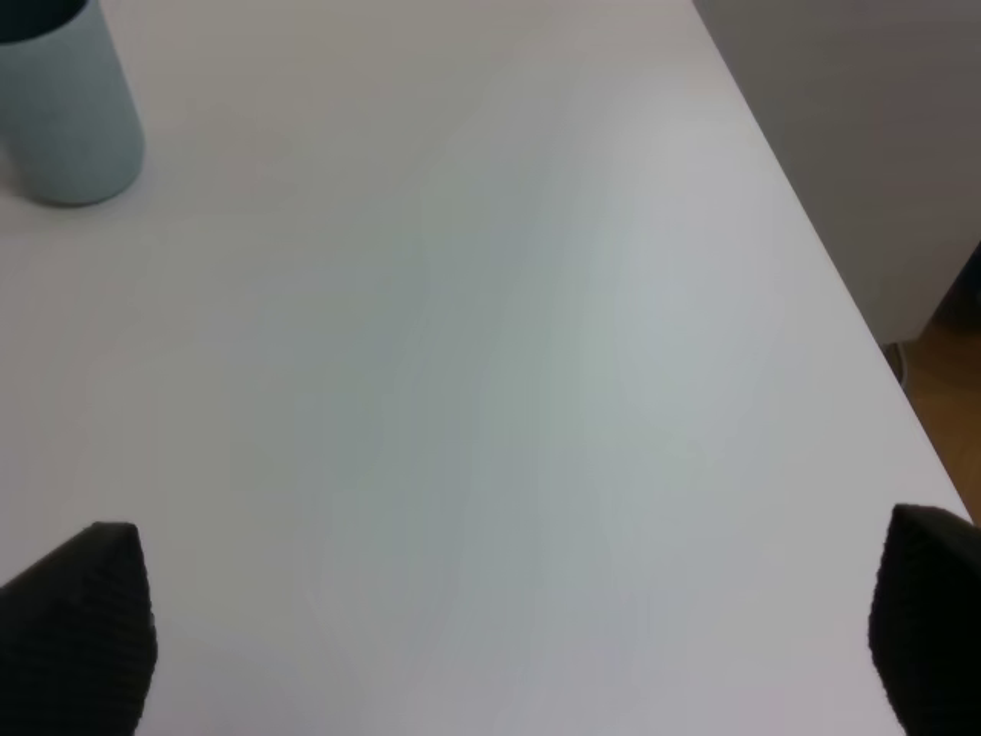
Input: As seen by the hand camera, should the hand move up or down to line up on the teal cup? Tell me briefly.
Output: Up, toward the teal cup.
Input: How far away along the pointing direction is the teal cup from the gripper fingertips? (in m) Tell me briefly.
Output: Looks like 0.339 m.
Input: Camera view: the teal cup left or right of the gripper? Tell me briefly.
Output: Confirmed: left.
